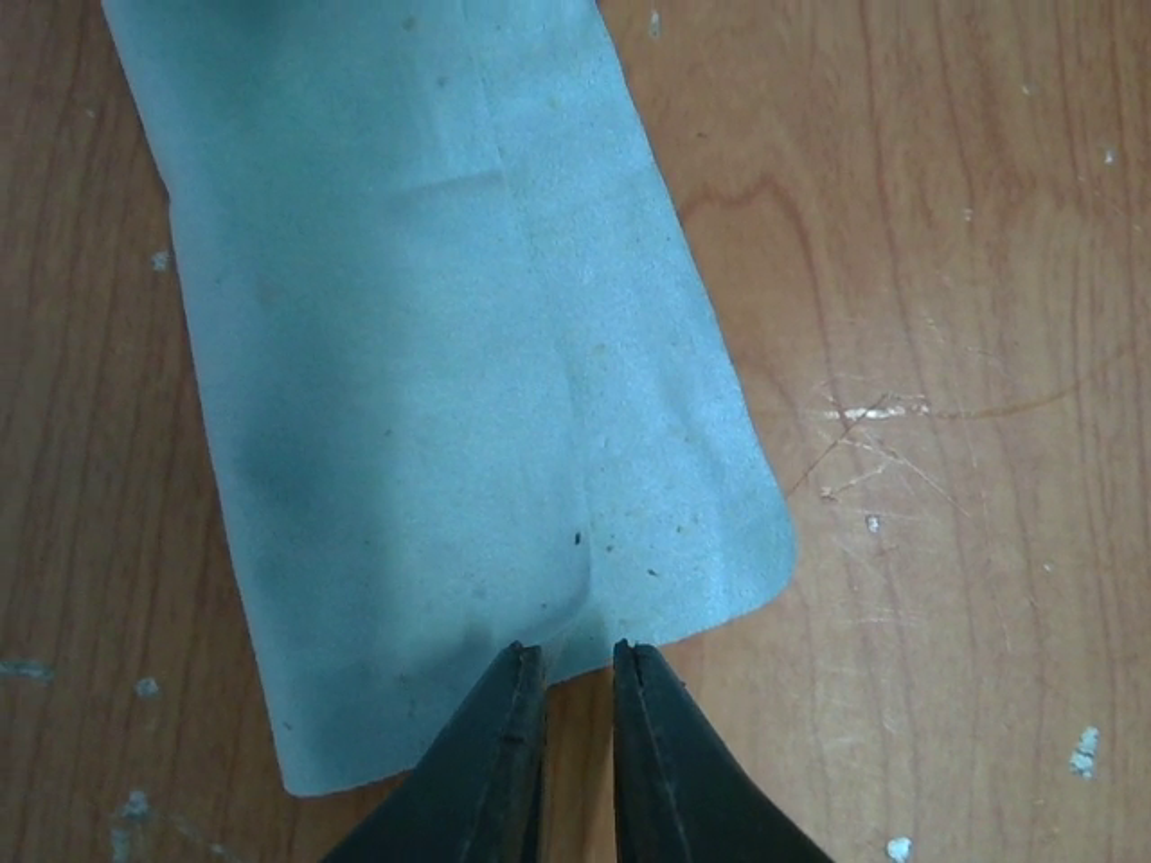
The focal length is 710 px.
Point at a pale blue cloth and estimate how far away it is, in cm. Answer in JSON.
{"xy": [481, 439], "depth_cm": 10.6}
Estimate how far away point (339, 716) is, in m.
0.10
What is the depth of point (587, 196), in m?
0.11
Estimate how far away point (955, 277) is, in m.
0.11
